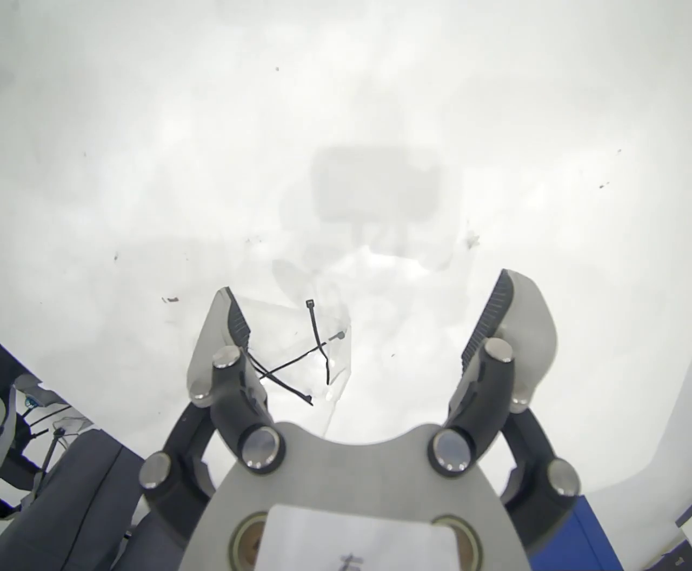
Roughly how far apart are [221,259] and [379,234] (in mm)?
102

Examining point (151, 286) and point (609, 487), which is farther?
point (609, 487)

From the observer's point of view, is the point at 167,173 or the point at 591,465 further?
the point at 591,465

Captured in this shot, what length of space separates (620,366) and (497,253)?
17.2 cm

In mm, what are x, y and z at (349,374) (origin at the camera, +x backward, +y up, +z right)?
(-213, -83, -7)

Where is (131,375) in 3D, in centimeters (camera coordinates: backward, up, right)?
(-21.3, -9.1, -20.4)

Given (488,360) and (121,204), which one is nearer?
(488,360)

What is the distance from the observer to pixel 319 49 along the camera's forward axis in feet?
0.37

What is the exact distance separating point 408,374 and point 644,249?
18.1cm

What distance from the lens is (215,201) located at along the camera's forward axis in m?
0.14

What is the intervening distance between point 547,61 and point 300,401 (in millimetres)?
279

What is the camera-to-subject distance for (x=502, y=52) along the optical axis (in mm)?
113

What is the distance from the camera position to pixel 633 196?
0.14m

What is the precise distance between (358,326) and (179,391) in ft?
0.60

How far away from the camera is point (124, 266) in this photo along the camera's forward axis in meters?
0.16

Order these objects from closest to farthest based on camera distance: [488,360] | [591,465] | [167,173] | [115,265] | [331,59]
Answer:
1. [488,360]
2. [331,59]
3. [167,173]
4. [115,265]
5. [591,465]

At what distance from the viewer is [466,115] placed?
0.13 m

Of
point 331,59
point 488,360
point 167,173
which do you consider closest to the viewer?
point 488,360

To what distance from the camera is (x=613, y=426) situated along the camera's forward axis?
0.845 ft

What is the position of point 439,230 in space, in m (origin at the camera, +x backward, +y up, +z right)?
(-0.154, 0.026, 0.048)

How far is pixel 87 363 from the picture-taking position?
206 mm

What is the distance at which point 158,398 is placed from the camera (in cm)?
22.7

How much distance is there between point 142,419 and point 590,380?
42.9 cm
